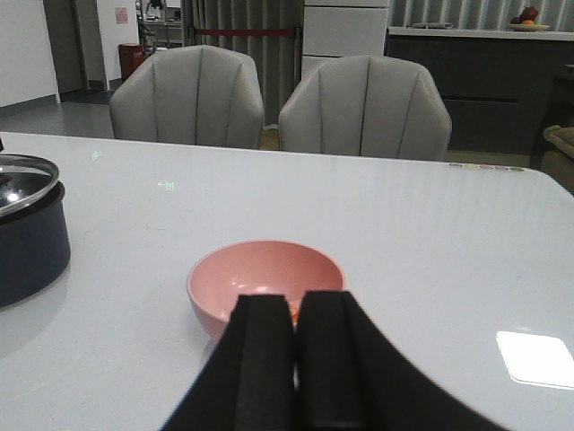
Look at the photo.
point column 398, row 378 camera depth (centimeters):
7.7
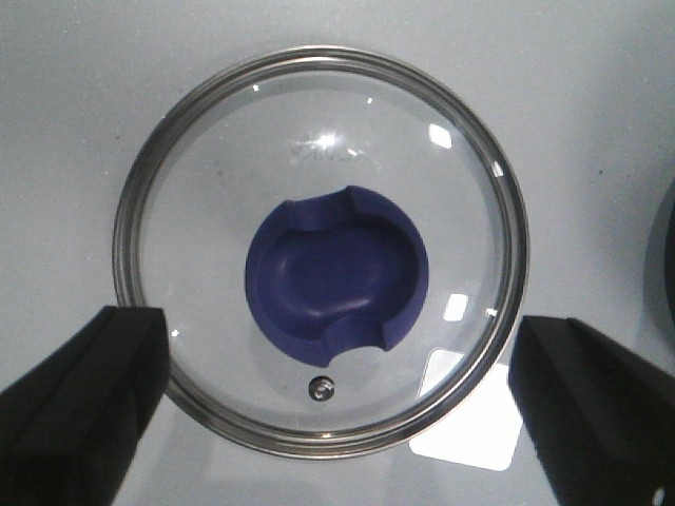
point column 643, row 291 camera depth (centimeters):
23.9
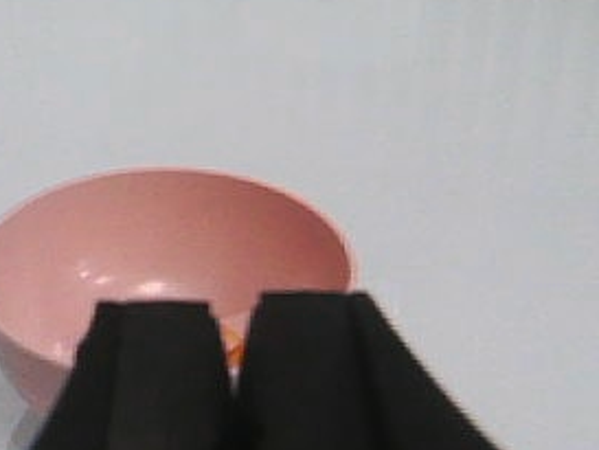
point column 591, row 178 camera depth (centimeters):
58.7
